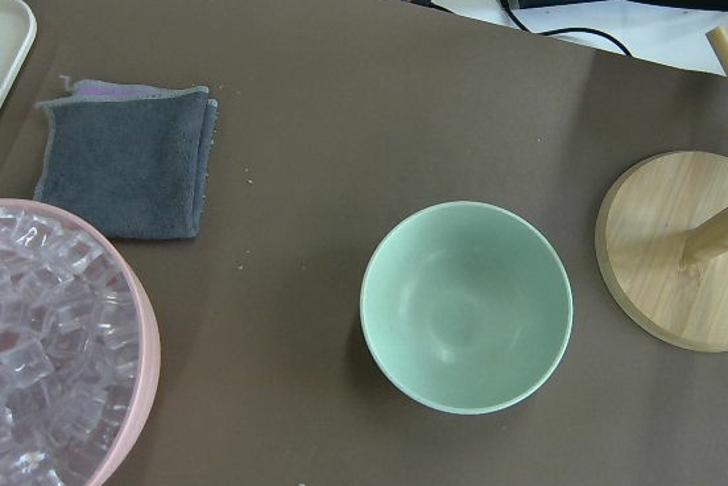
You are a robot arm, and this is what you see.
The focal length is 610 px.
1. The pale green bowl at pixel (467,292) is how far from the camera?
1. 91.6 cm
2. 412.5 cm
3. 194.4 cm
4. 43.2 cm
4
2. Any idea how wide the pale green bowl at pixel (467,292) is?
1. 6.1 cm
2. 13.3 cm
2
